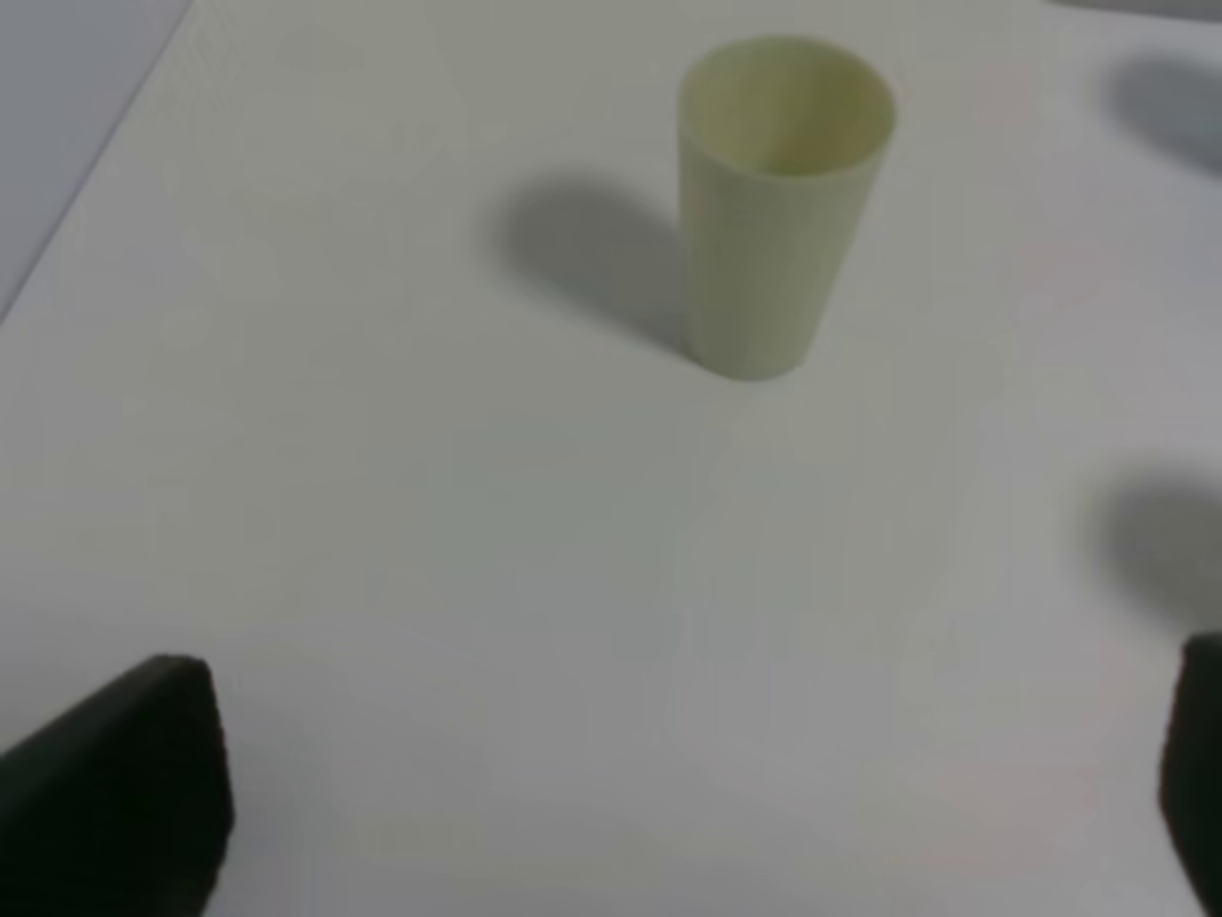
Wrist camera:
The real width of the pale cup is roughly 5.7 cm.
